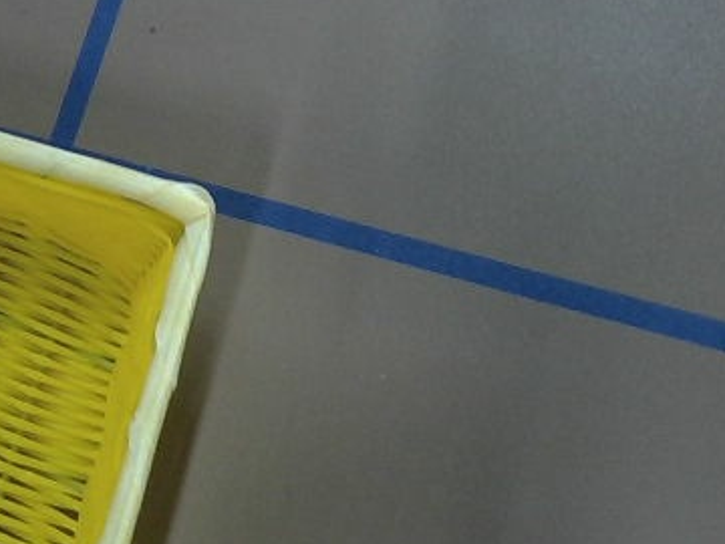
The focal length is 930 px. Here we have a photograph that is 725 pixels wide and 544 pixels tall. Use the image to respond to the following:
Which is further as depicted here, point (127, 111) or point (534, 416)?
point (127, 111)

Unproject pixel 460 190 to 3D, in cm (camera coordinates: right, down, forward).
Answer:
(3.5, -2.9, 33.3)

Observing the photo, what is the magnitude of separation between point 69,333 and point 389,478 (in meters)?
0.126

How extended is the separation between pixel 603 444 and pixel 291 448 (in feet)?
0.356

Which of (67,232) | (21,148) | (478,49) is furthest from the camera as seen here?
(478,49)

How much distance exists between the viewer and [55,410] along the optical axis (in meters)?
0.335

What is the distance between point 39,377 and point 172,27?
5.51 inches

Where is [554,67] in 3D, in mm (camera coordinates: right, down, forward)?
(69, -74, 333)

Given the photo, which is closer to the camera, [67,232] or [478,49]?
[67,232]

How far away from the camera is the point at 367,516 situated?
32.8cm

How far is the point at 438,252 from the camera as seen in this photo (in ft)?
1.090

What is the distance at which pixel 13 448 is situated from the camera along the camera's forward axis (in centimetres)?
33.5

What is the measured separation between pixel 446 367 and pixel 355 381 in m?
0.033

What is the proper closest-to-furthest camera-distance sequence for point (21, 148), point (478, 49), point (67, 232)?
point (21, 148) → point (67, 232) → point (478, 49)

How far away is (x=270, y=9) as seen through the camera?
0.349 meters

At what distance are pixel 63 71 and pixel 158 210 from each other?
12.1 centimetres

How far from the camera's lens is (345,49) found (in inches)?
13.54

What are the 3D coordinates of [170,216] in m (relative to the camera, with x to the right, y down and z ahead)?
(-0.056, -0.016, 0.268)

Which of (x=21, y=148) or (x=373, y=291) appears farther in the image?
(x=373, y=291)

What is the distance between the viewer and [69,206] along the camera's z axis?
0.291 meters

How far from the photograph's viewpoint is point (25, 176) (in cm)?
28.0

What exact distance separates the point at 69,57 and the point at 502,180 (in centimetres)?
17.3

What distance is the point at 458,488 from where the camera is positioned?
0.324 metres
